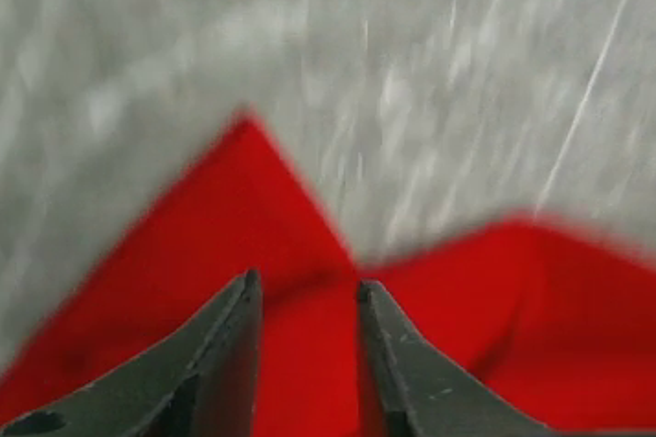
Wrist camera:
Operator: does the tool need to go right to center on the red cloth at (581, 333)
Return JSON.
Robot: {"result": true}
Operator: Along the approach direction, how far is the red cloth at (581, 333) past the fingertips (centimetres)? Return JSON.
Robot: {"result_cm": 12.6}
